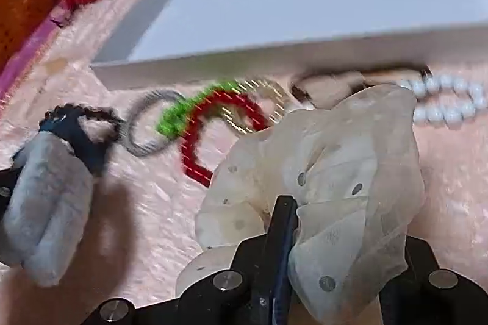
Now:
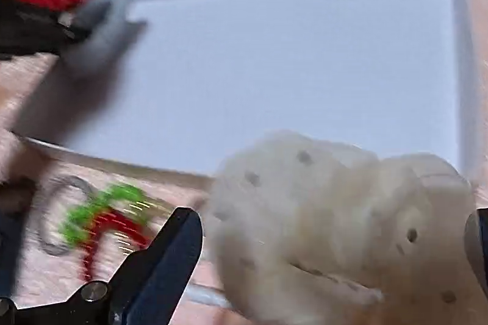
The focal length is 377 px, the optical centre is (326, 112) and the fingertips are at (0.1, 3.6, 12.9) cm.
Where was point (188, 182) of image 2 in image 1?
[290, 57]
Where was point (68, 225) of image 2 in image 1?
[165, 122]
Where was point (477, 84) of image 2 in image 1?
out of view
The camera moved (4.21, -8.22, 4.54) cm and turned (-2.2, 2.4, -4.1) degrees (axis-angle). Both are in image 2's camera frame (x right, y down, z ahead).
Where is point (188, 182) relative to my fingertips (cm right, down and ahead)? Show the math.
Same point in image 1: (290, 57)
Lens distortion: small
Corrected for the turn = (290, 57) rotated by (2.2, -2.4, 4.1) degrees = (278, 39)
Disparity in y = 39 - 182 = -143 px
Pixels from centre = 39 - 112 = -73 px
Depth = (focal length × move down - pixels from centre × move ahead) / disparity = (377 × (-8.22) - (-73) × 4.54) / (-143) = (-3098.94 - (-331.42)) / (-143) = -2767.52 / (-143) = 19.4 cm
Right of the camera ≈ -7.5 cm
Down from the camera ≈ 3.8 cm
From the fingertips = (right, down, depth) - fingertips = (-7.5, 3.8, 19.4) - (0.1, 3.6, 12.9) = (-7.6, 0.2, 6.5) cm
Between the fingers? no
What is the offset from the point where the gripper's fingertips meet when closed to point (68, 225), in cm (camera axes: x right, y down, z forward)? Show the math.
Same point in image 1: (165, 122)
Lens distortion: too large to triangulate
Estimated depth ≈ 18.9 cm
Right of the camera ≈ -16.2 cm
Down from the camera ≈ 7.1 cm
From the fingertips = (right, down, depth) - fingertips = (-16.2, 7.1, 18.9) - (0.1, 3.6, 12.9) = (-16.3, 3.5, 6.0) cm
Between the fingers? no
